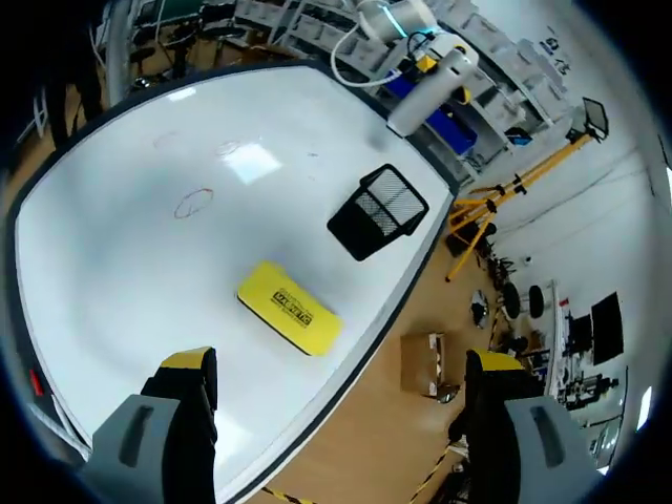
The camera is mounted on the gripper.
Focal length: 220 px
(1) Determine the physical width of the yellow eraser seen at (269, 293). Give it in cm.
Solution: 5.1
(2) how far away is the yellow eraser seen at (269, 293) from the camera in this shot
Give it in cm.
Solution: 20.8
